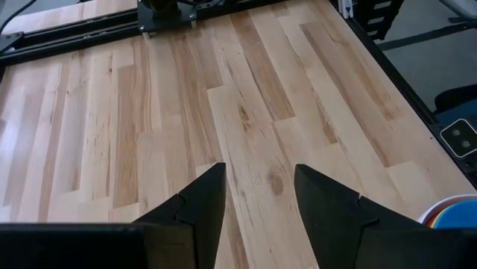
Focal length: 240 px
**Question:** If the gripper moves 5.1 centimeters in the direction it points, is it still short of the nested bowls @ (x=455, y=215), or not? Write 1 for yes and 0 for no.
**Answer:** 1

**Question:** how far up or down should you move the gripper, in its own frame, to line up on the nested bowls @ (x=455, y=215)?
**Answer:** 0.109 meters down

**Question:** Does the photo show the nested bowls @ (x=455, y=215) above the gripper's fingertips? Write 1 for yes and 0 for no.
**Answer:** 0

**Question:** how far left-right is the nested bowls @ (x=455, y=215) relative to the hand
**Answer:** 0.218 meters to the right

